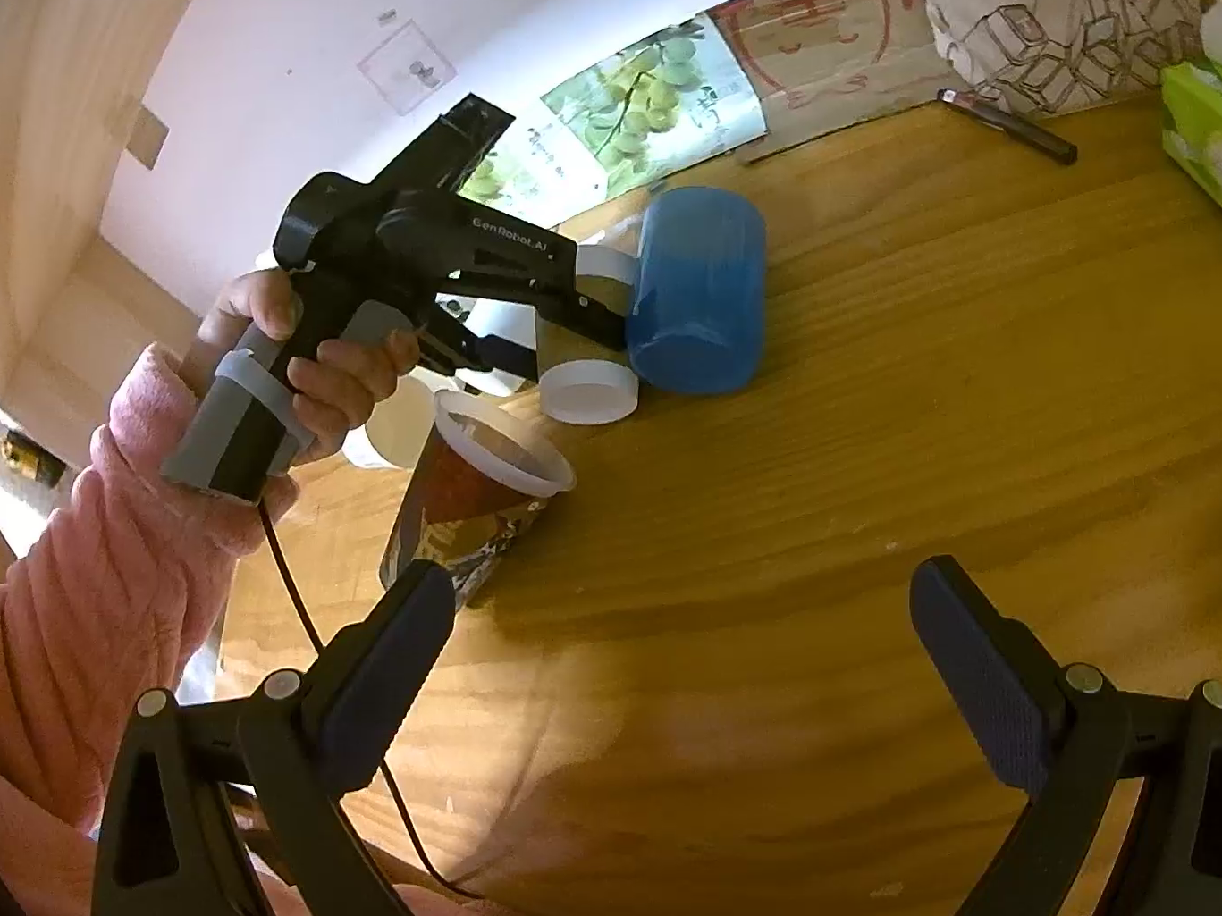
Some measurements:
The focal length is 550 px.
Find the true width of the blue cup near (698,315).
Roughly 0.063 m
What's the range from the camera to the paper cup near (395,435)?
Roughly 0.364 m
